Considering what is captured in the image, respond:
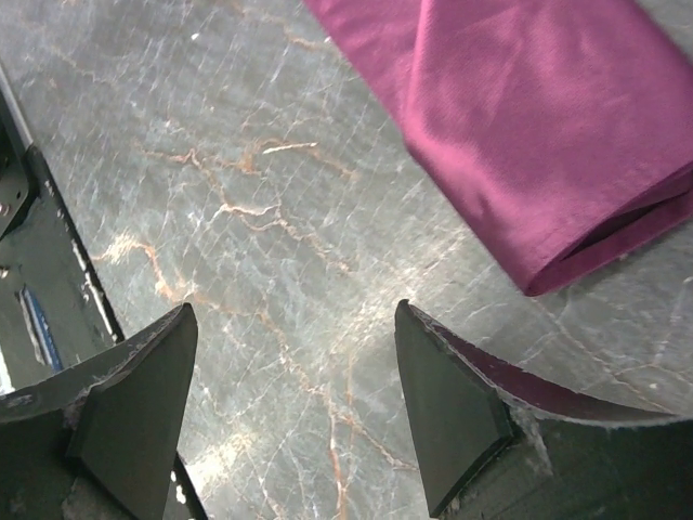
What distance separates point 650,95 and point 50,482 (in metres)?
0.18

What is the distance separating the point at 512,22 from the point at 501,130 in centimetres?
4.6

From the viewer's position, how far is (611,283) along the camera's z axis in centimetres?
17.1

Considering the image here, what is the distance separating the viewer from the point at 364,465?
7.92 inches

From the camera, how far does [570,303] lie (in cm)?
17.6

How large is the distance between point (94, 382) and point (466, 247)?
0.15m

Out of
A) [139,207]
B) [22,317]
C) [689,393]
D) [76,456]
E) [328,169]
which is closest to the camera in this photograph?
[76,456]

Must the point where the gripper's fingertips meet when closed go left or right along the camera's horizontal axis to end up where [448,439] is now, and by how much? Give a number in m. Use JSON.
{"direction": "right", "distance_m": 0.037}

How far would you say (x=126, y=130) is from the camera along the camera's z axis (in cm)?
31.4

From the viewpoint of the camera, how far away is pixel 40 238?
0.34m

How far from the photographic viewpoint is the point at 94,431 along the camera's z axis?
71 millimetres

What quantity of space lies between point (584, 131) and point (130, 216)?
261mm

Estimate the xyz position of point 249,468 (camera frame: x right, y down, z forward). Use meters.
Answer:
(-0.048, 0.104, 0.228)

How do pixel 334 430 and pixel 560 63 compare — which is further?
pixel 334 430

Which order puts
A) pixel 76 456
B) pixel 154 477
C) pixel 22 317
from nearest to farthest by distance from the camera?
pixel 76 456
pixel 154 477
pixel 22 317

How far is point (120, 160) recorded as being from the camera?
312mm

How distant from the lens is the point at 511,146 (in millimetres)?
169

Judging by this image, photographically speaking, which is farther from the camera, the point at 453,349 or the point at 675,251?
the point at 675,251

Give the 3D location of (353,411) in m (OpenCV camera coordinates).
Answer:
(0.003, 0.067, 0.207)

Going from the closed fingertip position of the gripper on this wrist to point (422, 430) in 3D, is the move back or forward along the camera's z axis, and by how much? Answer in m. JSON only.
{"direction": "back", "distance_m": 0.030}

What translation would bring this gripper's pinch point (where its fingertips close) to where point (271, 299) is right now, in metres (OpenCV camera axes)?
(-0.022, 0.003, 0.088)

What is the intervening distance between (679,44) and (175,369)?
197mm

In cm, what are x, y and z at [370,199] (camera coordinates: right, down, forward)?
(1.1, -2.8, 21.8)

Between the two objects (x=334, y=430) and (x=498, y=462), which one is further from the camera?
(x=334, y=430)

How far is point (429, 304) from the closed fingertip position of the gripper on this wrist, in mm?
71

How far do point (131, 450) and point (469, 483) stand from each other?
6.4cm

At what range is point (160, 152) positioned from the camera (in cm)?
29.3
